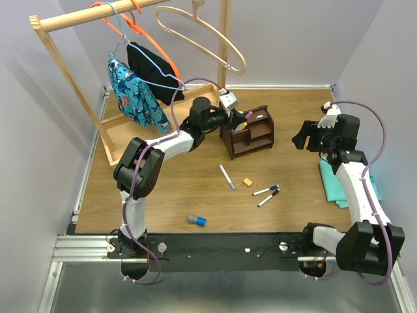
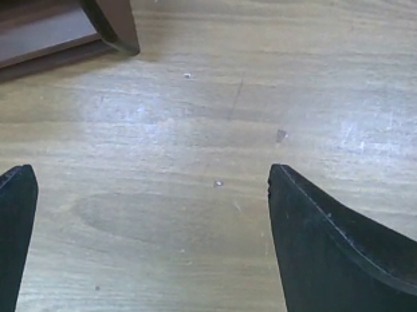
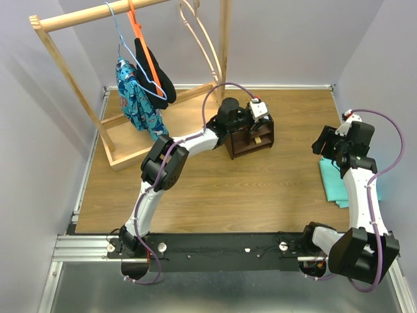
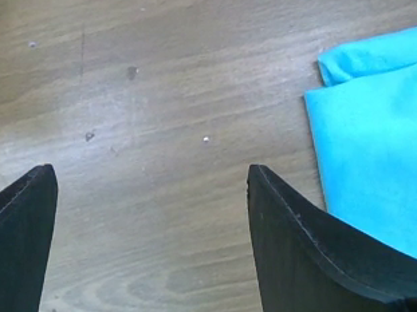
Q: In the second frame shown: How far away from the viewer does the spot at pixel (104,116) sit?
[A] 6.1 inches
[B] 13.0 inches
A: B
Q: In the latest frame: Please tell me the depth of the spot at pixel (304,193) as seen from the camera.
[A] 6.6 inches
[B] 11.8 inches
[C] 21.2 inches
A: B
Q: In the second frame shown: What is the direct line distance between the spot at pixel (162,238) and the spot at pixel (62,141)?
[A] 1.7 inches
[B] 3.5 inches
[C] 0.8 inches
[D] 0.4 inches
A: B
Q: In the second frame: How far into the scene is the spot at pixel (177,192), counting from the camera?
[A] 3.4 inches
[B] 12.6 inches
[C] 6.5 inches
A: B
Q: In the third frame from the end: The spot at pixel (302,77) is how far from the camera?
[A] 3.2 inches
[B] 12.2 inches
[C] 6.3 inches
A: B
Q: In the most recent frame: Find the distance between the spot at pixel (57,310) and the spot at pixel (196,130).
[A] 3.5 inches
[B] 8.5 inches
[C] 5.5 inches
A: C
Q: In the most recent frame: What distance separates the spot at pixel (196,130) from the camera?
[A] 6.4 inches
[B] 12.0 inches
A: B
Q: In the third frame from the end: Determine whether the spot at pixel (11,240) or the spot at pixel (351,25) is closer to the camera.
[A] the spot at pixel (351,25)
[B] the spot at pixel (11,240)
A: B
